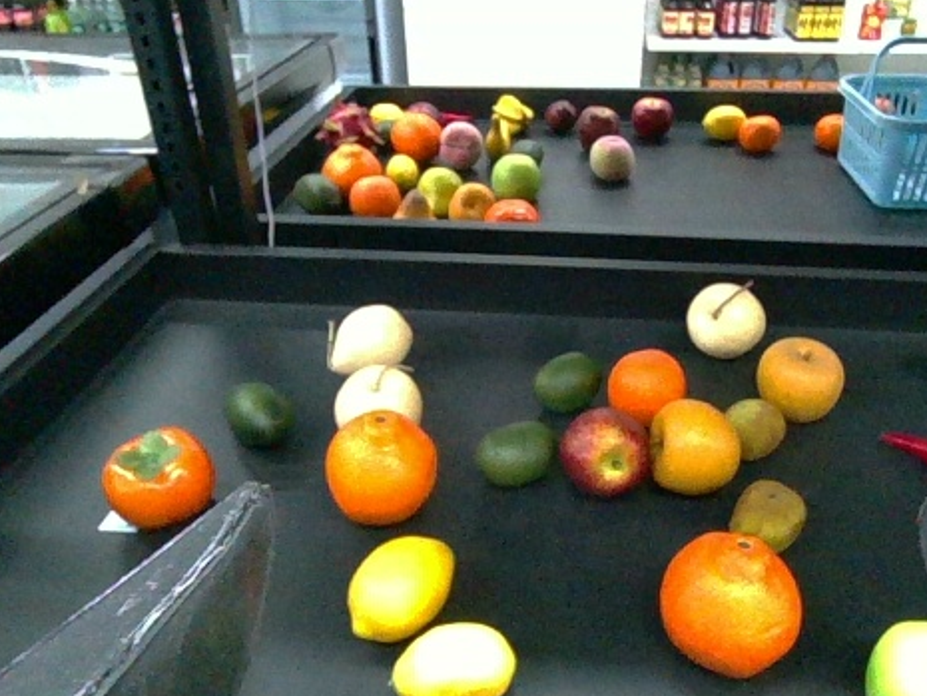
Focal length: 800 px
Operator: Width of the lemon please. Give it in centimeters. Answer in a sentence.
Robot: The lemon is roughly 8.0 cm across.
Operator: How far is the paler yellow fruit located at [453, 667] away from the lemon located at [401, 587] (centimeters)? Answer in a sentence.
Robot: The straight-line distance between the paler yellow fruit and the lemon is 7.9 cm.
